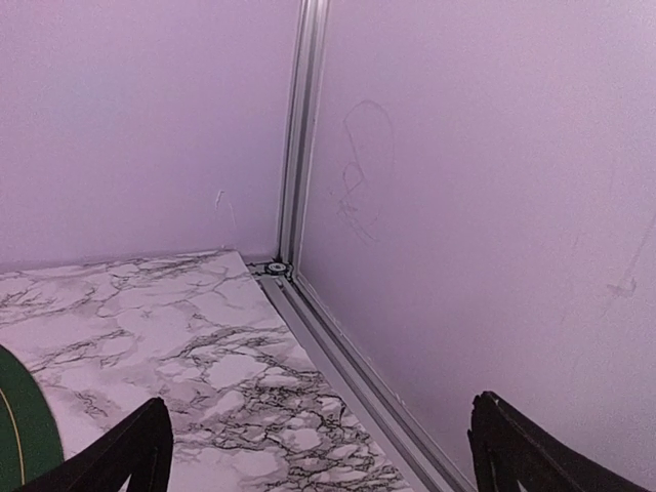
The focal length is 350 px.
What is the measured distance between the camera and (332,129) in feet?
1.44

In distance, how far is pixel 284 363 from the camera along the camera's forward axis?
325 mm

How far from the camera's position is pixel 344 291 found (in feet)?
1.43

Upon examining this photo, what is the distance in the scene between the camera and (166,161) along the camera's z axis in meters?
0.45

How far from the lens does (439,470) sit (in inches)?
9.81

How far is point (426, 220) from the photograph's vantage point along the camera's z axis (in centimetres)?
30.5

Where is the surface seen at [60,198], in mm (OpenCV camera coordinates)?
(-356, -61, 395)

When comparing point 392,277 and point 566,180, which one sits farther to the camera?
point 392,277

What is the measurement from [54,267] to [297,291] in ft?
1.21

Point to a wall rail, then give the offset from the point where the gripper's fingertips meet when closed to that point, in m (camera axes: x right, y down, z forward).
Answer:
(349, 359), offset (0.032, 0.078, 0.286)

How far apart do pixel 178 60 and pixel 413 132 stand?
0.32 metres

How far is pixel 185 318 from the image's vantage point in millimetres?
366

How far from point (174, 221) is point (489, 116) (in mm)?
431

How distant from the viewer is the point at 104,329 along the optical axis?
1.057 ft

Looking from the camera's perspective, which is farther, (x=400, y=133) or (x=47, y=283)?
(x=47, y=283)

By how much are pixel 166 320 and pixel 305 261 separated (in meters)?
0.23

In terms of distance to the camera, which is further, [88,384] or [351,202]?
[351,202]

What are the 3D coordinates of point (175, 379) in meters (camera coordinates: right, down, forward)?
(-0.128, 0.122, 0.281)
